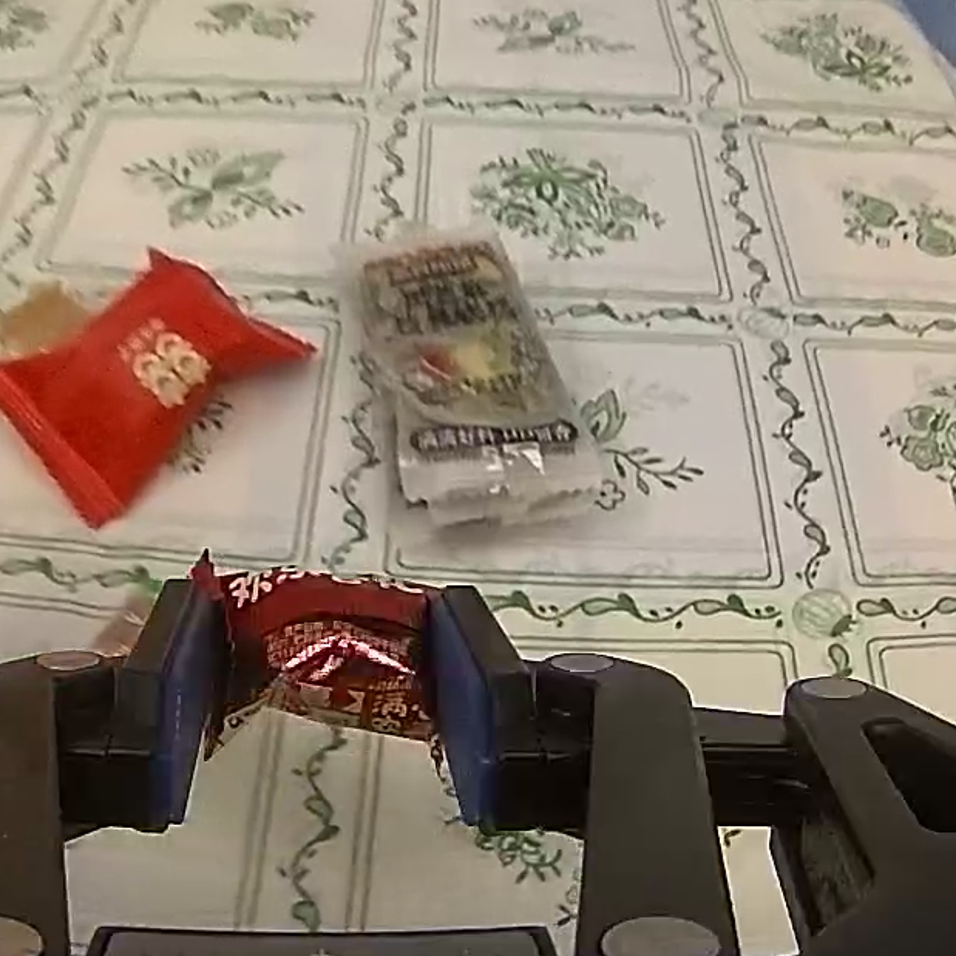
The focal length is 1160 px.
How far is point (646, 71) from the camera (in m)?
0.362
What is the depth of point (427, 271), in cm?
27.3
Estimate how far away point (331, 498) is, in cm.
25.3
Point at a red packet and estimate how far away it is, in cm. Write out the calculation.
Pixel: (104, 408)
Endpoints: (35, 453), (231, 300)
Size in the image = √((231 - 35)² + (453 - 300)²) = 249 px
True size ≈ 5.8 cm
Depth = focal length · true size / size in the image = 1160 · 5.8 / 249 = 27.0 cm
